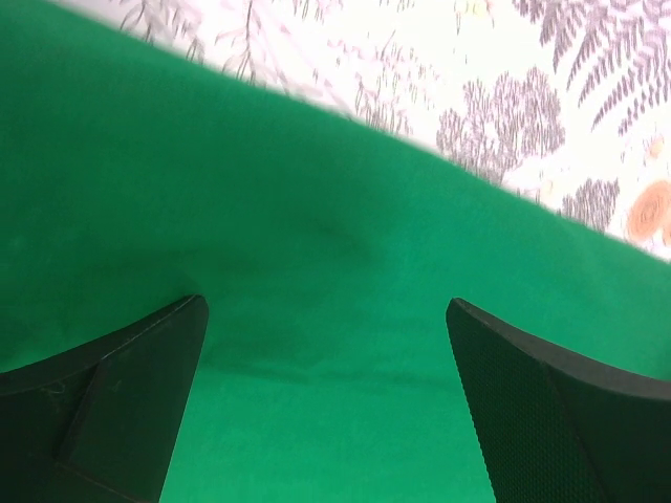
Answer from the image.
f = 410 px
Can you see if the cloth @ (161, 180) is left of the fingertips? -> Yes.
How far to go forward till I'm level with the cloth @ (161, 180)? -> 2 cm.
